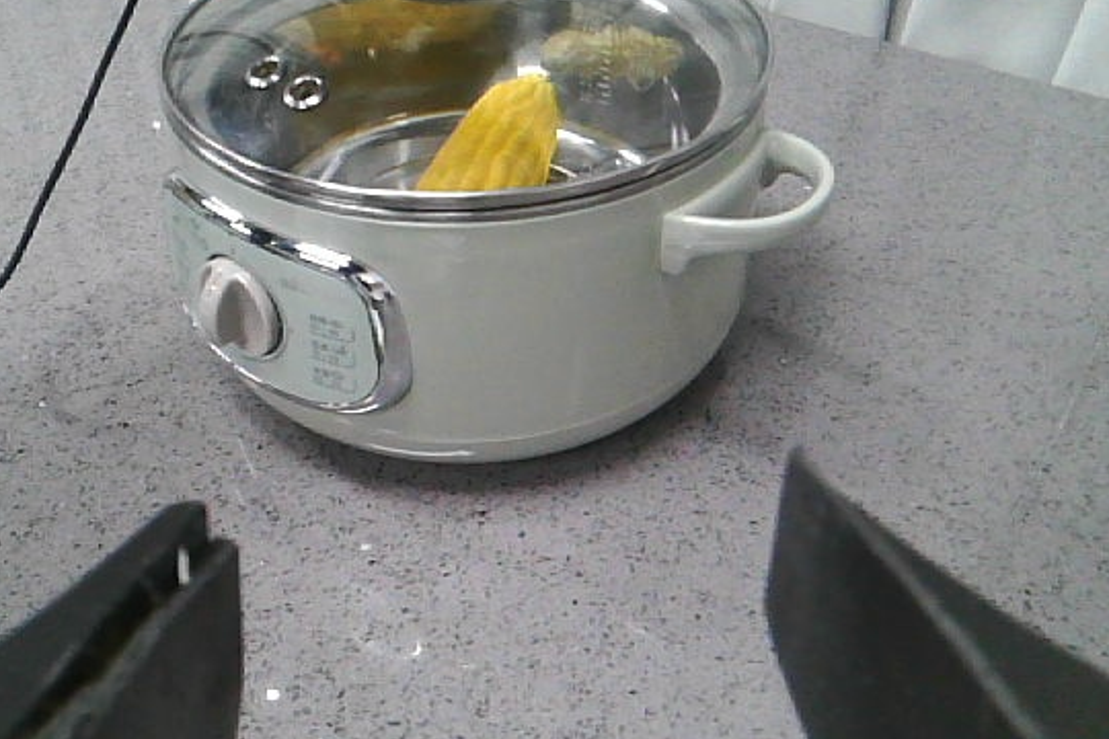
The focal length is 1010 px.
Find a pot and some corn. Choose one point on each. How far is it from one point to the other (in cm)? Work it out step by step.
Pot: pixel (465, 325), depth ~ 34.1 cm
Corn: pixel (500, 144), depth ~ 43.8 cm
Difference in the image plane ~ 7.6 cm
Depth difference = 43.8 - 34.1 = 9.7 cm
Total distance = sqrt(difference in the image plane**2 + depth difference**2) = sqrt(7.6**2 + 9.7**2) = 12.3 cm
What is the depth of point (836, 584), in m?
0.096
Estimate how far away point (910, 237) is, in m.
0.529
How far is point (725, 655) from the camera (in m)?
0.347
